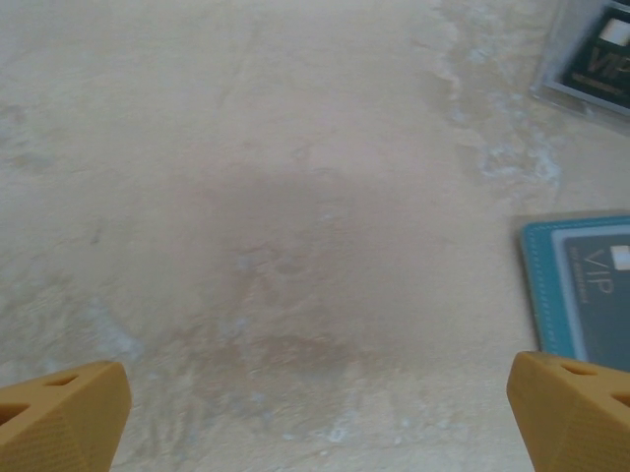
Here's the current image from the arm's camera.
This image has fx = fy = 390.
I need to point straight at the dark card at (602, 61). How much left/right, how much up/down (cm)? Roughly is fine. 14 cm right and 7 cm up should do it.
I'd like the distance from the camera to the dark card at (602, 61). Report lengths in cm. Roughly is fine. 18 cm, roughly.
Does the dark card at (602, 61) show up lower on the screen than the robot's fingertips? No.
